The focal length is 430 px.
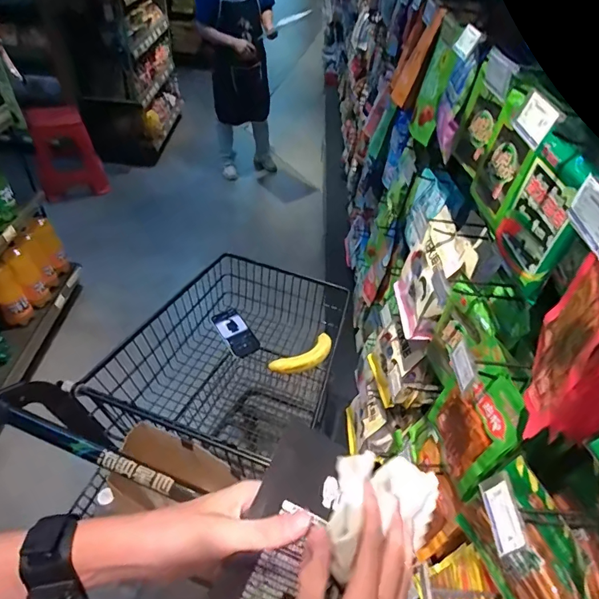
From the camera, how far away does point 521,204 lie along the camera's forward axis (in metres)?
0.610

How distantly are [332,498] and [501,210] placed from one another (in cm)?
51.7

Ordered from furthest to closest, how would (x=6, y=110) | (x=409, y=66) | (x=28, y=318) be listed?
(x=28, y=318) → (x=6, y=110) → (x=409, y=66)

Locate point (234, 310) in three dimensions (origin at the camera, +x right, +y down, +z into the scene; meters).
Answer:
(-0.186, 0.030, 1.232)

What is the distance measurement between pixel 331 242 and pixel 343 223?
13.3cm

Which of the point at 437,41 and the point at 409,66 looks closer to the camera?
the point at 437,41

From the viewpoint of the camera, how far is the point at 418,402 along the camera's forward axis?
3.934 ft

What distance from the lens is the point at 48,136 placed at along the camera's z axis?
2435 millimetres

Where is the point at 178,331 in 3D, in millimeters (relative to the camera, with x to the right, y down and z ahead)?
(-295, 78, 1058)

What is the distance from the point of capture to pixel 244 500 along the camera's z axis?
1.104 feet

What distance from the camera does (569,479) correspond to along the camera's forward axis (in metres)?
0.602

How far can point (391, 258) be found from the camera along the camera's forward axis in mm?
1370

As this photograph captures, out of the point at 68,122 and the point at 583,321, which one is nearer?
the point at 583,321

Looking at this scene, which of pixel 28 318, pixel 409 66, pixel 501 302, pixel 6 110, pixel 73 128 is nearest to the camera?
pixel 501 302

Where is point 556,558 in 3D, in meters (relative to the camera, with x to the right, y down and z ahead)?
(0.309, 0.311, 0.516)

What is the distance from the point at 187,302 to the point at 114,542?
2.507 ft

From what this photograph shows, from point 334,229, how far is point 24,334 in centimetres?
160.2

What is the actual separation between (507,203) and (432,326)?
0.350 m

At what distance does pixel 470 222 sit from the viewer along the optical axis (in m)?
0.949

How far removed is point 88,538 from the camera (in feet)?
1.057

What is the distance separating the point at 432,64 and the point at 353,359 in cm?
98.7

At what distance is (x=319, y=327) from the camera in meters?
1.176

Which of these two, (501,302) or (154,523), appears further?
(501,302)
